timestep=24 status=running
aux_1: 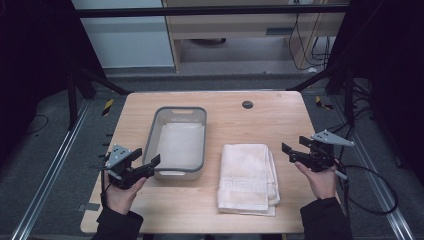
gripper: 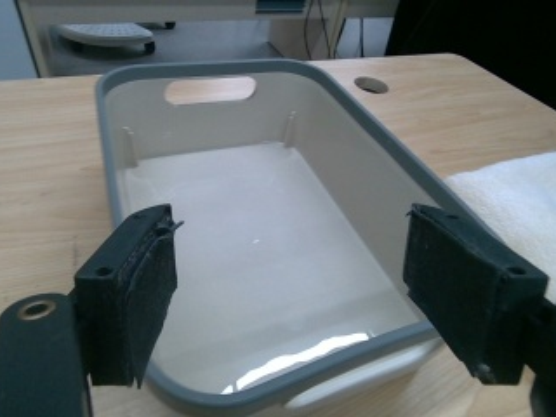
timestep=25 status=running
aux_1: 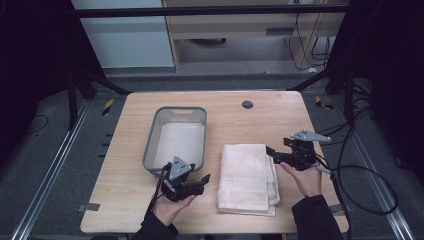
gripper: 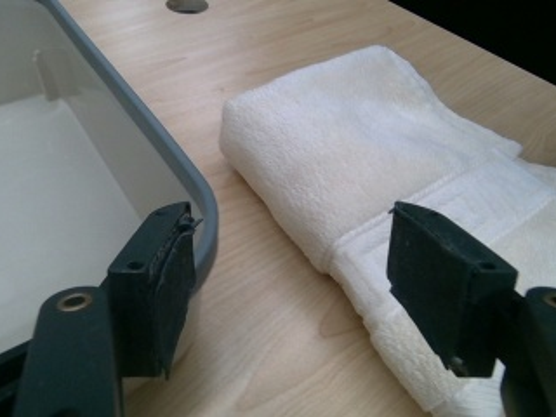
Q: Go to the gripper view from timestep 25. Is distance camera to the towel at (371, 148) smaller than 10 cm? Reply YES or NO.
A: NO
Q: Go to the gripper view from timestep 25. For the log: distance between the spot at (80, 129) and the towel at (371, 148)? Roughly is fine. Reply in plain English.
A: Straight-line distance, the spot at (80, 129) to the towel at (371, 148): 21 cm.
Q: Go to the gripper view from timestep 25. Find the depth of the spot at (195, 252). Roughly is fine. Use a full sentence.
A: Relative to the camera, the spot at (195, 252) sits at a depth of 10 cm.
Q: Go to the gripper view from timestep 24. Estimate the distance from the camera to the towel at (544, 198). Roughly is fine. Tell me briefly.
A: The scene depth at the towel at (544, 198) is 31 cm.
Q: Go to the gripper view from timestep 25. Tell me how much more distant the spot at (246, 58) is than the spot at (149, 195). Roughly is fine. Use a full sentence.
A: Subtracting the depth of the spot at (149, 195) from that of the spot at (246, 58) gives 18 cm.
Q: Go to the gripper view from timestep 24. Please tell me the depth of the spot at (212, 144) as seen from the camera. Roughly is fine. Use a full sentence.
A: The z-distance from the camera to the spot at (212, 144) is 37 cm.
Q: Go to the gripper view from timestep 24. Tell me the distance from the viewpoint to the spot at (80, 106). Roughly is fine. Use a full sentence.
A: The estimated depth of the spot at (80, 106) from the camera is 40 cm.
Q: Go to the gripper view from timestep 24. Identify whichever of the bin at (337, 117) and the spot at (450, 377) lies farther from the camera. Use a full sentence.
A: Out of the bin at (337, 117) and the spot at (450, 377), the one further from the camera is the bin at (337, 117).
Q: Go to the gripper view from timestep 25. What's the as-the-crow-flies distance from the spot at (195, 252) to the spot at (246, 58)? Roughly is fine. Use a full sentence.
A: The straight-line distance between the spot at (195, 252) and the spot at (246, 58) is 32 cm.
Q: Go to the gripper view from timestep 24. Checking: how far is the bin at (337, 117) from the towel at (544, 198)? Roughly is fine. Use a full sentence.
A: The estimated distance from the towel at (544, 198) to the bin at (337, 117) is 17 cm.
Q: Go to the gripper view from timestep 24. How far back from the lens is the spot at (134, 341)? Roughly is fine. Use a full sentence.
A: Looking through the camera, the spot at (134, 341) is about 7 cm away.
